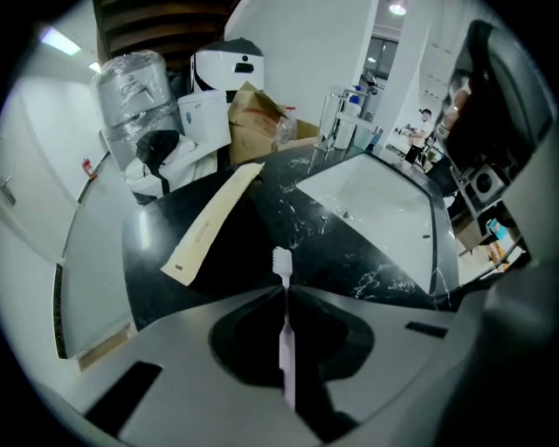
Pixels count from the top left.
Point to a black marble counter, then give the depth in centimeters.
(263, 245), 13.5 centimeters
